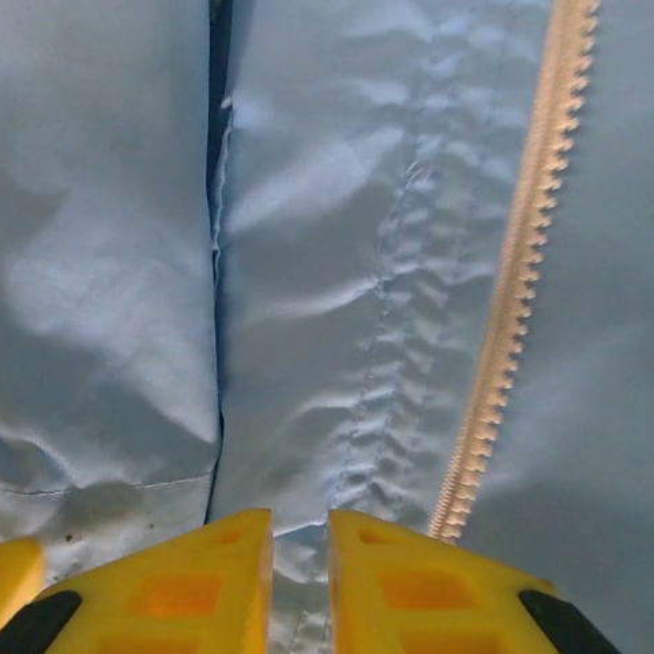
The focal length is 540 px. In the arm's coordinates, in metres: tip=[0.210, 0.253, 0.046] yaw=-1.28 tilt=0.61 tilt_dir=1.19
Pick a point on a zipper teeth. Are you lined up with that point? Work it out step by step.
Zipper teeth: at (559, 101)
Where the gripper would land, going straight down: (342, 499)
Gap right in the image ≈ 0.037 m
Gap up in the image ≈ 0.076 m
Image right, in the arm's axes = (cos(yaw), sin(yaw)) = (cos(-1.28), sin(-1.28)) = (0.287, -0.958)
Image up, in the arm's axes = (-sin(yaw), cos(yaw)) = (0.958, 0.287)
Move = gap right × image right + gap up × image up = 0.037 × (0.287, -0.958) + 0.076 × (0.958, 0.287) = (0.083, -0.014) m
Target = tip + move = (0.210, 0.253) + (0.083, -0.014) = (0.293, 0.239) m
Length of the move = √(0.083² + (-0.014)²) = 0.084 m
Lined up (within 0.02 m)? 0.084 ≥ 0.02, so no
